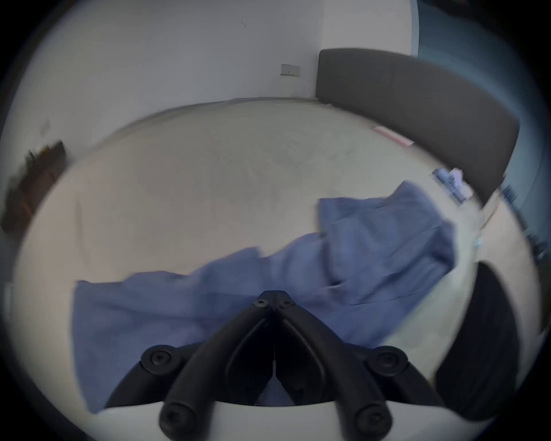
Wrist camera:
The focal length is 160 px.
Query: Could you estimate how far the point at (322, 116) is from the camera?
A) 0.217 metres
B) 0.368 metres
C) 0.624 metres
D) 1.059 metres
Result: C
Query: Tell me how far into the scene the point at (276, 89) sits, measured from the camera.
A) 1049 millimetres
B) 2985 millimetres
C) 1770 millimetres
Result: A
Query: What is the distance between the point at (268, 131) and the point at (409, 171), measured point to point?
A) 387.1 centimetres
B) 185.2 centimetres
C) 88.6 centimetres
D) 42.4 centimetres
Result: D
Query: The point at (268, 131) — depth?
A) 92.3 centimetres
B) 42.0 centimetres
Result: B
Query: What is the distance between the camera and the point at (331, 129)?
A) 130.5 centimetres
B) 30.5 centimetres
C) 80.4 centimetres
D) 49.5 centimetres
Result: D
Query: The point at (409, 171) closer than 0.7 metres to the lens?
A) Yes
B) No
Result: A
